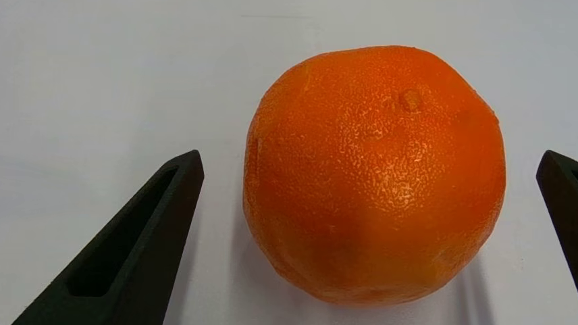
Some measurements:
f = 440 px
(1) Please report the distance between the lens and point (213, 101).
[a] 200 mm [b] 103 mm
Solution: a
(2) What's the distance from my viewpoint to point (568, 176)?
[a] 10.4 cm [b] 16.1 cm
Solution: a
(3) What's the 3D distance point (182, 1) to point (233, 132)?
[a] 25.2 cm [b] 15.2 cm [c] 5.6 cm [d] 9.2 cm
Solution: d
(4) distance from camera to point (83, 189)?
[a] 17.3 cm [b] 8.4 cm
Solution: a
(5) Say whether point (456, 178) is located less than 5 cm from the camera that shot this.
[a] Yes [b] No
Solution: b
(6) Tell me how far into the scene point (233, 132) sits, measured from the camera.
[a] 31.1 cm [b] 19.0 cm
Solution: b
